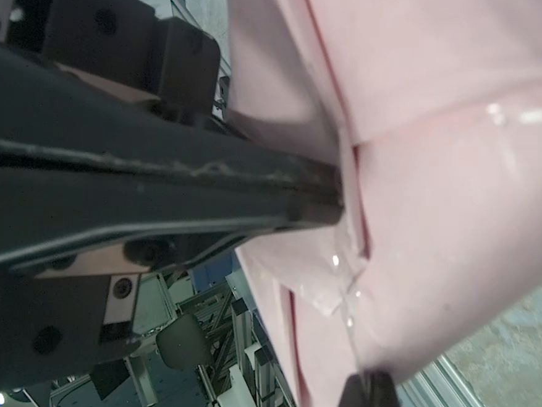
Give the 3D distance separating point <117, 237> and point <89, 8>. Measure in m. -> 0.081 meters.
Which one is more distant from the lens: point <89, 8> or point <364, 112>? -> Point <89, 8>.
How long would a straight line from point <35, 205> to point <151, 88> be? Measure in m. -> 0.064 meters.
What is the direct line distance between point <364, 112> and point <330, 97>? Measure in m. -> 0.009 meters.
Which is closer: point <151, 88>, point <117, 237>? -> Point <117, 237>.
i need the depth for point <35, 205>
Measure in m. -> 0.084 meters.
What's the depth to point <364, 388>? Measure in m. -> 0.085 meters.
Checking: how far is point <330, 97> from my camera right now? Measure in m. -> 0.067 meters.
